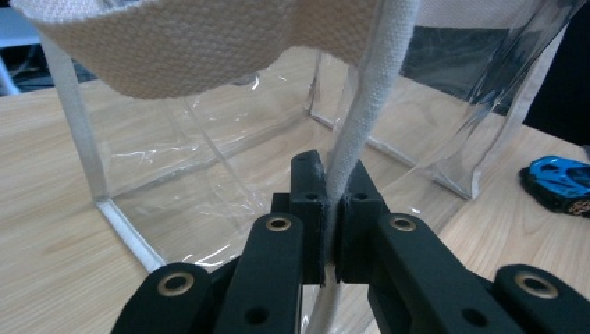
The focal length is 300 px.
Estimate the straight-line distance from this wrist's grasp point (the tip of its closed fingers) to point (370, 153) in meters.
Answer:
0.232

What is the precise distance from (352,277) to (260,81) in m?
0.406

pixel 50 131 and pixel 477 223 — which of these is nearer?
pixel 477 223

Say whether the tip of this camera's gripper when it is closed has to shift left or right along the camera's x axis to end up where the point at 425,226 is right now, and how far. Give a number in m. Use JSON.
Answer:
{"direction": "right", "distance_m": 0.022}

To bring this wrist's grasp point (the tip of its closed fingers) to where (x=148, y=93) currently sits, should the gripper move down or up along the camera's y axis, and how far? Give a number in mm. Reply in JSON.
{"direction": "up", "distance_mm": 26}

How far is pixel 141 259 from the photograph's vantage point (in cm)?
19.9

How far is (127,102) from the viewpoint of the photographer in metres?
0.358

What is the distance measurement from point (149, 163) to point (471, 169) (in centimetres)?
31.9

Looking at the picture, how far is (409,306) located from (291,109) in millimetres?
350

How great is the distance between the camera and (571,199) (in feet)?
0.898

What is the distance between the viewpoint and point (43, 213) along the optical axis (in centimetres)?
22.0

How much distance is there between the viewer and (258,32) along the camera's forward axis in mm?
69

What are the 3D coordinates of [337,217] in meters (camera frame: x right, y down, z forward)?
(0.012, 0.014, 0.084)

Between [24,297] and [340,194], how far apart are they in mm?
204

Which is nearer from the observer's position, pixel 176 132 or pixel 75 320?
pixel 75 320

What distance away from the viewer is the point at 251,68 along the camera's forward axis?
0.075 metres

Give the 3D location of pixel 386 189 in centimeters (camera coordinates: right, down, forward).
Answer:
(8.6, 2.1, 28.6)

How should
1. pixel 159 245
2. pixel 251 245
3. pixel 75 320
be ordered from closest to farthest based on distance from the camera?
1. pixel 251 245
2. pixel 75 320
3. pixel 159 245

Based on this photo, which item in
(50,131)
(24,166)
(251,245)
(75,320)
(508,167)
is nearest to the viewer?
(251,245)

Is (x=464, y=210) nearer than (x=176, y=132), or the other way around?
(x=464, y=210)

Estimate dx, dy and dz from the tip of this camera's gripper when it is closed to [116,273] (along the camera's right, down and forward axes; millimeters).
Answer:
(-123, 60, 77)

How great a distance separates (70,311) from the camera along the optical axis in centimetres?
17.1

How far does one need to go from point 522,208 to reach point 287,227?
0.994ft

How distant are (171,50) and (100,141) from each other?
0.281 m

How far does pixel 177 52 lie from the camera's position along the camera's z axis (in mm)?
67

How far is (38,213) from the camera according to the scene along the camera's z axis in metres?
0.220

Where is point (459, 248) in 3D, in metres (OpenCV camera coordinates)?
(0.129, 0.064, 0.236)
